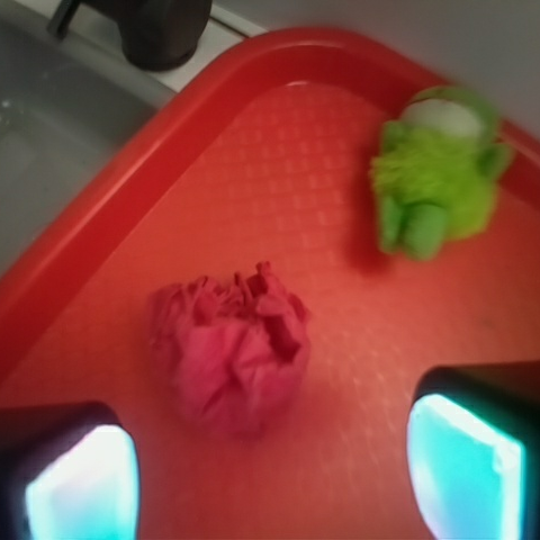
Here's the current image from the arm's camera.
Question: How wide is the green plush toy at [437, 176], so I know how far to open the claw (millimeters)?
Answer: Approximately 42 mm

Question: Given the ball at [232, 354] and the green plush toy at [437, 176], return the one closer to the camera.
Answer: The ball

